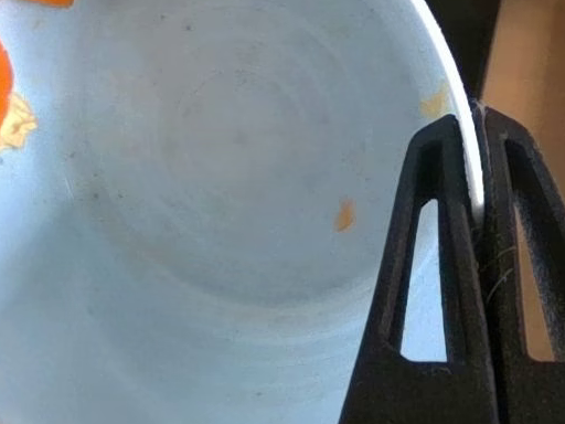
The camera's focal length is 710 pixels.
Let me know the depth of the spot at (231, 353).
[A] 0.05m
[B] 0.18m
[C] 0.09m
=> [B]
What's the distance to the spot at (45, 109) from the camera position?
[A] 0.18m
[B] 0.36m
=> [A]
The spot at (555, 134) vs the spot at (253, 290): is the first one farther from the camera?
[A] Yes
[B] No
=> [A]
